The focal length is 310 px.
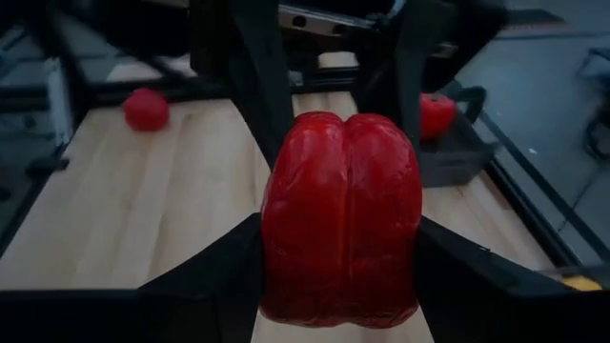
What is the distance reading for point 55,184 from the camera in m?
0.49

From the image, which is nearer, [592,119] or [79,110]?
[79,110]

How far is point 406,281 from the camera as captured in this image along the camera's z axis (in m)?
0.10

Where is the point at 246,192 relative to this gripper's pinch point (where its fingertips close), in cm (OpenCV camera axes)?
(-10.6, 1.2, 37.9)

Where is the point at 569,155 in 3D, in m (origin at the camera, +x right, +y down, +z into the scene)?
(1.597, -0.109, 1.868)

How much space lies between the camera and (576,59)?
9.097 feet

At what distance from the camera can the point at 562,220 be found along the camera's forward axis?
44.9 cm

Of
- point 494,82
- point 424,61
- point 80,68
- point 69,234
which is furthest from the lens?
point 494,82

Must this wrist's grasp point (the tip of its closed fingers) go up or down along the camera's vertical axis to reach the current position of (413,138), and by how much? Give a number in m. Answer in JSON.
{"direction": "up", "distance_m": 0.034}

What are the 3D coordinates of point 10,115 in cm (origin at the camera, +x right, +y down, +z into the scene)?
(-59.8, -11.6, 61.7)

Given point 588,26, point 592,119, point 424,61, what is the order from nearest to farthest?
point 424,61 < point 592,119 < point 588,26

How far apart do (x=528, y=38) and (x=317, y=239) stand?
12.982 ft

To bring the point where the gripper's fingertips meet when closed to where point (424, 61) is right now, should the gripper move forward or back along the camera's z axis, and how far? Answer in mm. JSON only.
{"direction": "forward", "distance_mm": 36}

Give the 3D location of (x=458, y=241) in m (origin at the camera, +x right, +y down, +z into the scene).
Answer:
(0.041, 0.018, 0.083)

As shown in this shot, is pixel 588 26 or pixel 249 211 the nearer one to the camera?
pixel 249 211

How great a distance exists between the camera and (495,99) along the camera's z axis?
231.5cm

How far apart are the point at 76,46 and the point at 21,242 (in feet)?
1.20

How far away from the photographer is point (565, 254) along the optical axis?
40.7cm

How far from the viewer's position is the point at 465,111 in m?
0.64

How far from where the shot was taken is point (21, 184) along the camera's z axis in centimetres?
49.0

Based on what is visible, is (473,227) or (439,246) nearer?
(439,246)

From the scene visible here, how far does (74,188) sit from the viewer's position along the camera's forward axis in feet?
1.60

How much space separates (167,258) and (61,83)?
413 mm

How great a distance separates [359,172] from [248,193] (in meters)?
0.41

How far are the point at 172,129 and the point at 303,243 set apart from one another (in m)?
0.58

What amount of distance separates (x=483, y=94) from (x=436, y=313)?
26.36 inches

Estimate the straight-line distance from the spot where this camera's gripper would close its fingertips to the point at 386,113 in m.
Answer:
0.07
